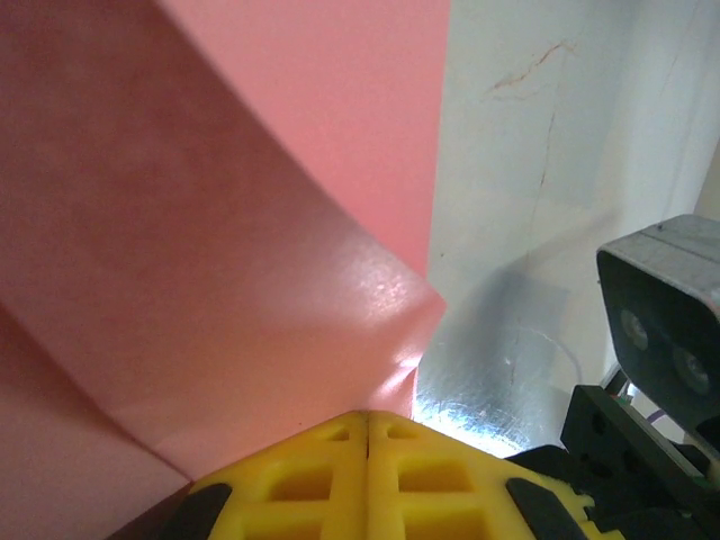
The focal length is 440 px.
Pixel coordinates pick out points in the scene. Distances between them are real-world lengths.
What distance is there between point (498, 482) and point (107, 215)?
6.2cm

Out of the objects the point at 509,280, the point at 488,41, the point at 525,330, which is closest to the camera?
the point at 488,41

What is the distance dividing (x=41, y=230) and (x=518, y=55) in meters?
0.096

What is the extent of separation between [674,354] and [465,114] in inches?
2.78

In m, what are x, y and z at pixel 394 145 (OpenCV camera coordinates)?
(0.006, -0.021, 0.075)

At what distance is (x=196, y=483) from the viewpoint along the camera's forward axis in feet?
0.213

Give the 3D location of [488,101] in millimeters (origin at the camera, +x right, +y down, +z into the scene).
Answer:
(27, -36, 94)

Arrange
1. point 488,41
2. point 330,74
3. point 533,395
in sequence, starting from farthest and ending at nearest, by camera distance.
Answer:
point 533,395, point 488,41, point 330,74

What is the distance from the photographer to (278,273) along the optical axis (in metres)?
0.065

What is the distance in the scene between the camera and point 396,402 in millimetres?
103

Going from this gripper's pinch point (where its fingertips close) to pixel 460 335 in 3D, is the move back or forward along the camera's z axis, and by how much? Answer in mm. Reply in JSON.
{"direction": "forward", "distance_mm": 26}

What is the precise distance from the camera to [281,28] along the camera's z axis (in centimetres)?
5.3

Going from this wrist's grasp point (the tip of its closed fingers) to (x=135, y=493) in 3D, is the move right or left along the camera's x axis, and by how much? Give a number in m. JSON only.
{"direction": "left", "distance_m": 0.032}

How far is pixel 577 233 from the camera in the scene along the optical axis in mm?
171

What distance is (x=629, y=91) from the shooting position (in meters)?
0.166

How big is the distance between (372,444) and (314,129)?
0.052m

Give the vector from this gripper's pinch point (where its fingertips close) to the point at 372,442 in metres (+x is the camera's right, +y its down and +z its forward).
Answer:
(0.001, -0.005, -0.018)

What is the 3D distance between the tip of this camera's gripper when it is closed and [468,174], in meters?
0.060

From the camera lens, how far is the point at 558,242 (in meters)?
0.157

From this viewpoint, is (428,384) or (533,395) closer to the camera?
(428,384)

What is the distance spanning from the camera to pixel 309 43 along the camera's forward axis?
57mm

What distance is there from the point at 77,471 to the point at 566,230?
15.8 centimetres

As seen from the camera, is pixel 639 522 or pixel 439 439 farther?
pixel 639 522

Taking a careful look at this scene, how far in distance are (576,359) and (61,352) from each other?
25.3 cm

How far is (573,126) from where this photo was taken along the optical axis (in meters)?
0.134

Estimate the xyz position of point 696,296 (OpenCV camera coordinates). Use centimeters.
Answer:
(6.4, 0.5, 8.3)

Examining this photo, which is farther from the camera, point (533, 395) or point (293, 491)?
point (533, 395)
